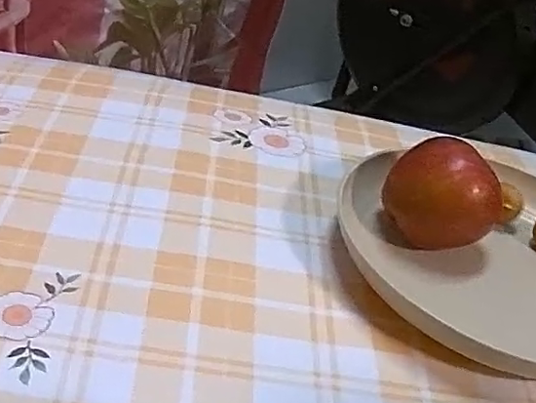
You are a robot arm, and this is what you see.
<question>To grasp the red apple, what opening width is needed? Say it as you would aloud.</question>
<answer>Six centimetres</answer>
